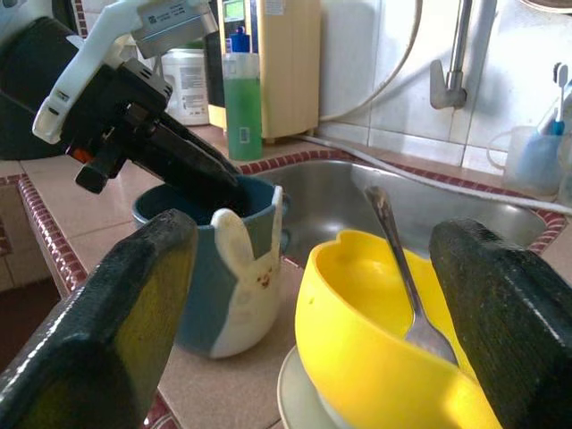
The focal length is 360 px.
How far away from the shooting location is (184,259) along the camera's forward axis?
0.088 m

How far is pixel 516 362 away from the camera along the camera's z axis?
0.210 feet

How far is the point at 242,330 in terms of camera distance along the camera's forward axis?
0.690 feet

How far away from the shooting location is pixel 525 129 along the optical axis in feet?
1.577

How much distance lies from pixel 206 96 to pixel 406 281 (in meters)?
0.831

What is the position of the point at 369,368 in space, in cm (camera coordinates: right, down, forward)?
(2.7, 5.2, 11.7)

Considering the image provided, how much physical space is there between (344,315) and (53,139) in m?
0.169

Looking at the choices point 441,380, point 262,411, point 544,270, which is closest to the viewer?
point 544,270

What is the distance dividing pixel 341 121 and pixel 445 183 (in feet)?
1.002

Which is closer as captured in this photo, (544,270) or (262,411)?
(544,270)

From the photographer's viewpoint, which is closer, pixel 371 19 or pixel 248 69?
pixel 248 69

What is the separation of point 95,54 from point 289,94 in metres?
0.565

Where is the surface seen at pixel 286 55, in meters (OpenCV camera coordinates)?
(0.000, -0.287, 0.672)

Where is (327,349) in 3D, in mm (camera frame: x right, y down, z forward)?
(15, 52, 133)

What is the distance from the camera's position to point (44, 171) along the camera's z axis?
604mm

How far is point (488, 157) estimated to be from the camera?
1.869 ft

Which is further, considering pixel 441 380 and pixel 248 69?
pixel 248 69

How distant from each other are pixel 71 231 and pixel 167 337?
370mm

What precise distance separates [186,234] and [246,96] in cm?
54.1

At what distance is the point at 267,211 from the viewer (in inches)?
7.64

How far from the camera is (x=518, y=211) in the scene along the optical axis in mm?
463

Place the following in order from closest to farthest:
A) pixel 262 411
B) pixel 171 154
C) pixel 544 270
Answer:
1. pixel 544 270
2. pixel 262 411
3. pixel 171 154

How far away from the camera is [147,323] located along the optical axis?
0.067m
